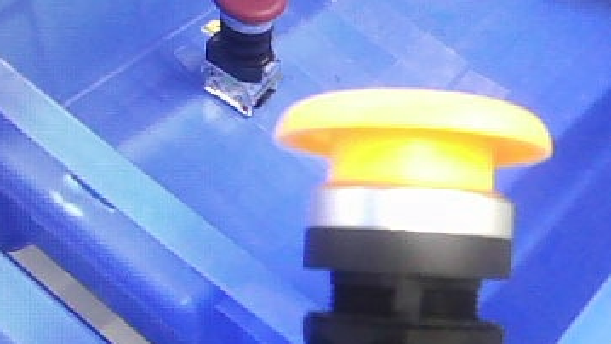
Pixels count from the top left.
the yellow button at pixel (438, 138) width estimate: 0.012 metres
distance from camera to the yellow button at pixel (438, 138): 0.111 metres
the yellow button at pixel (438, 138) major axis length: 0.038 metres
